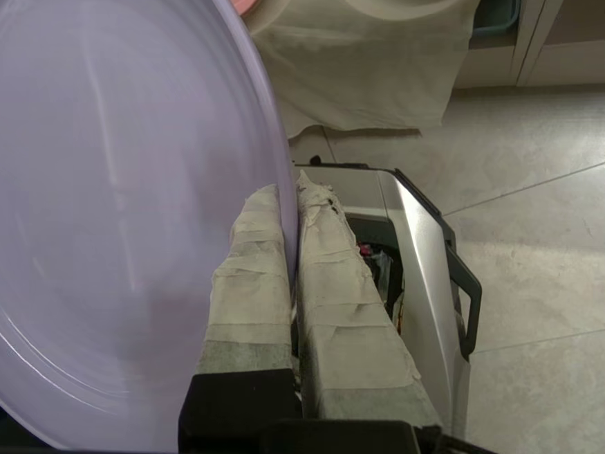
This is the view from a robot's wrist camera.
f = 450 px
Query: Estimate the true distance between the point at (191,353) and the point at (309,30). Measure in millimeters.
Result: 605 mm.
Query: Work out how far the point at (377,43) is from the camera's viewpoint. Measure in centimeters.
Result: 65.6 cm.
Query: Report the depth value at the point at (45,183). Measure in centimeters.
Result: 18.3 cm.
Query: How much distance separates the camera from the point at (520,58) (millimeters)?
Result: 736 mm.
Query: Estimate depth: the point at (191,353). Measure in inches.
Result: 7.0 in.
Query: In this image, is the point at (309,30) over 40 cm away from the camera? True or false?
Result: True.
